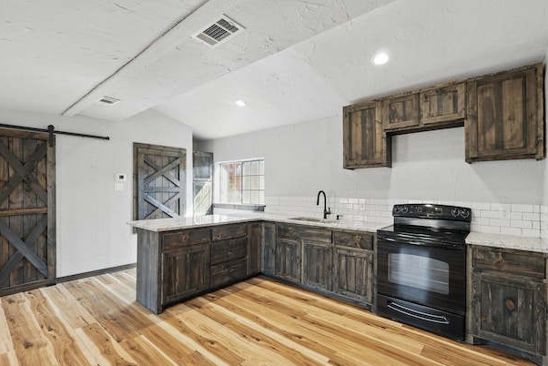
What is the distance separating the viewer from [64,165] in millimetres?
4006

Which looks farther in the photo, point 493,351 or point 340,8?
point 493,351

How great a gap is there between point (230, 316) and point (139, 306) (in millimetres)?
1094

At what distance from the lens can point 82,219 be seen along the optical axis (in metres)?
4.15

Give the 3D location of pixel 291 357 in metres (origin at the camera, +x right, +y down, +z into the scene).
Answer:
(0.14, 1.39, 2.21)

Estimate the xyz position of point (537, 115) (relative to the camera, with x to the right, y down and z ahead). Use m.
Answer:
(2.26, -0.58, 2.41)

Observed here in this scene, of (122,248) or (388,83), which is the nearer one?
(388,83)

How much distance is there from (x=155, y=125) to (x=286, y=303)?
3.80 meters

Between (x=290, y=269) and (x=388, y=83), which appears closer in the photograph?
(x=388, y=83)

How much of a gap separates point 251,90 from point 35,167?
3131 mm

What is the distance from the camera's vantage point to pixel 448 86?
2857mm

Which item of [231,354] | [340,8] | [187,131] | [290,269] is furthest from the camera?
[187,131]

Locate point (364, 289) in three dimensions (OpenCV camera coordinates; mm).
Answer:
(993, 1164, 3048)

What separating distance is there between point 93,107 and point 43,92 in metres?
0.71

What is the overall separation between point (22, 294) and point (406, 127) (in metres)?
5.12

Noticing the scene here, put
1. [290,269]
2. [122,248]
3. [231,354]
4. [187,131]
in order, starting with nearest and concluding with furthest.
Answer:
[231,354]
[290,269]
[122,248]
[187,131]

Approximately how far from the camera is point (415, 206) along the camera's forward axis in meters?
3.30

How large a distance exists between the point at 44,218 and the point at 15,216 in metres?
0.30

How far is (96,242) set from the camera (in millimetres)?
4270

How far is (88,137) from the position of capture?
4.22 m

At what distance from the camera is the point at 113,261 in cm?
444

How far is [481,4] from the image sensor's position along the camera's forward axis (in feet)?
6.92

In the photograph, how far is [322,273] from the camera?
11.2 ft
